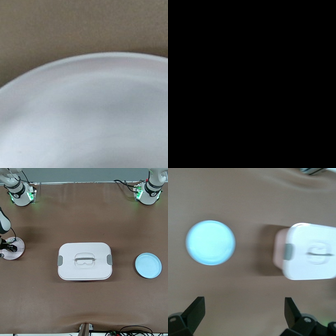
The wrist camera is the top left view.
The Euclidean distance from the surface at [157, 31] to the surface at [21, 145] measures 8.7 centimeters.
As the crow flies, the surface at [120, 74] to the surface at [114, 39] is 1.8 centimeters.
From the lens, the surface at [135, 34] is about 14.5 centimeters away.
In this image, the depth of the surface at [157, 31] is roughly 14.2 centimeters.
